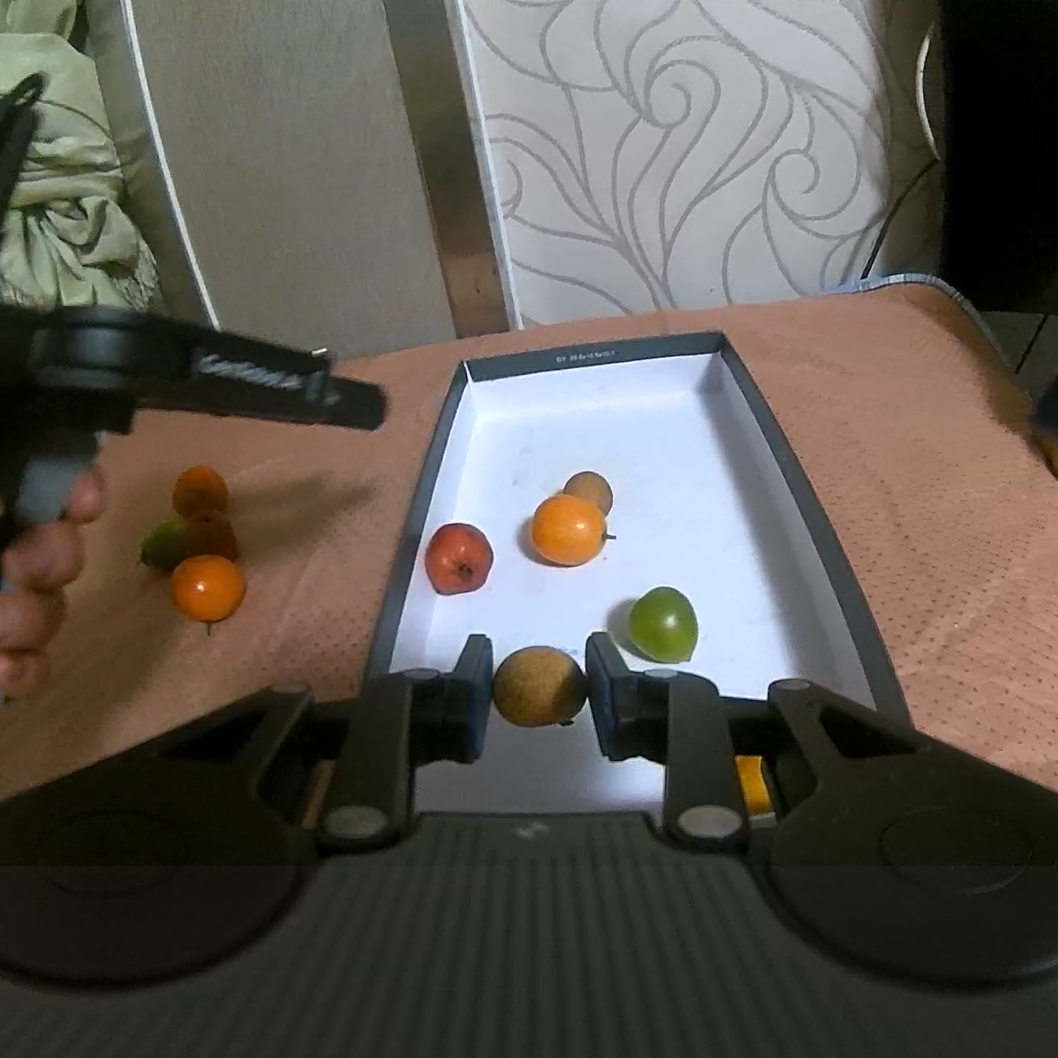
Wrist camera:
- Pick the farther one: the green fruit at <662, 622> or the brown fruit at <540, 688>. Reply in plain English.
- It's the green fruit.
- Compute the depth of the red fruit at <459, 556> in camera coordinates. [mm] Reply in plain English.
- That's 262 millimetres.
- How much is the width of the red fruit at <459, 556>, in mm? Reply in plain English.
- Around 30 millimetres, I'd say.
